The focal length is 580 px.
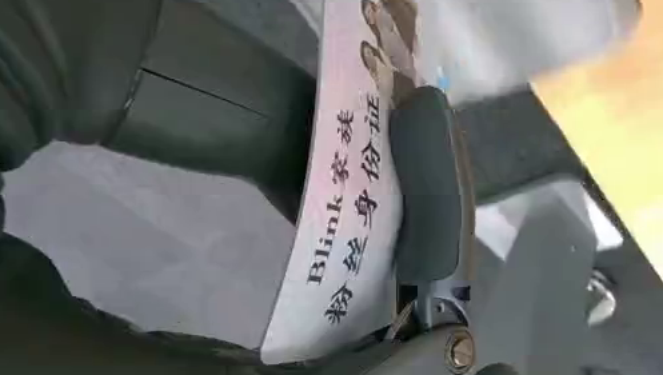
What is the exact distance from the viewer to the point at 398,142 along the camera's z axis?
0.402 feet

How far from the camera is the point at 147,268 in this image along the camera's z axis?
2221 mm

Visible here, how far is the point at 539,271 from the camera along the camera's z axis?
1183 mm

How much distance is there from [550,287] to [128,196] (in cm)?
128.5

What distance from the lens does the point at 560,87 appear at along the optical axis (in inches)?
7.87

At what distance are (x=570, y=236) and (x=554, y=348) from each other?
0.309m

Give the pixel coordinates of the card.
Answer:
(351, 183)

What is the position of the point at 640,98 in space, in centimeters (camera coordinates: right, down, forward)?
(10.8, -3.2, 19.3)

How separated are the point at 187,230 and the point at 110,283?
0.662 m

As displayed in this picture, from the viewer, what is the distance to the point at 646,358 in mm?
1814

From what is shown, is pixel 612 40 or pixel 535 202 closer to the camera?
pixel 612 40

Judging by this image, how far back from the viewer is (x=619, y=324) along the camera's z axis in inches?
66.47

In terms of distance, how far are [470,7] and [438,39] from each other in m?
0.013

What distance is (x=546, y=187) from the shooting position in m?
1.271

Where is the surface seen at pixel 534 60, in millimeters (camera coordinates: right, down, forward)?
(57, -35, 159)

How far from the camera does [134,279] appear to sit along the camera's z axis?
2316mm
